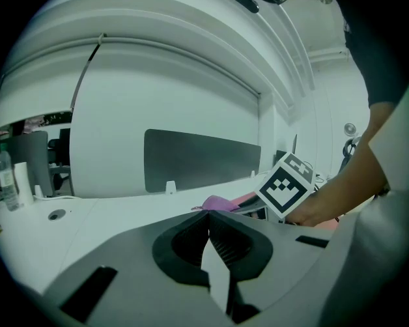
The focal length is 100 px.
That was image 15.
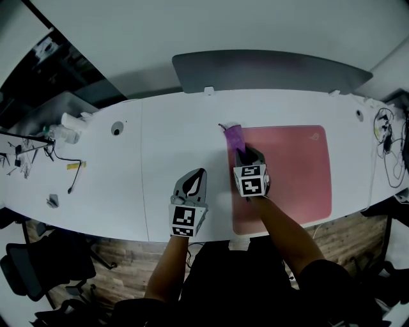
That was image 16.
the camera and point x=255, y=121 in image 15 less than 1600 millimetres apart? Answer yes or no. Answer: Yes
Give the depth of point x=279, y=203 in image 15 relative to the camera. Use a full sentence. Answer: From the lens, point x=279, y=203 in image 15 is about 114 millimetres away.
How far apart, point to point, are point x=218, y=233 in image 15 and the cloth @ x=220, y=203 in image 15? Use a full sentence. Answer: The direct distance between point x=218, y=233 in image 15 and the cloth @ x=220, y=203 in image 15 works out to 179 millimetres.
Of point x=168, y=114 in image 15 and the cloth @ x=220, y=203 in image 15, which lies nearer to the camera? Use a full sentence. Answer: Between point x=168, y=114 in image 15 and the cloth @ x=220, y=203 in image 15, the one more in the foreground is the cloth @ x=220, y=203 in image 15.
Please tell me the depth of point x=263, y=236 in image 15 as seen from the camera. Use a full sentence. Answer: Point x=263, y=236 in image 15 appears at a camera distance of 53 millimetres.
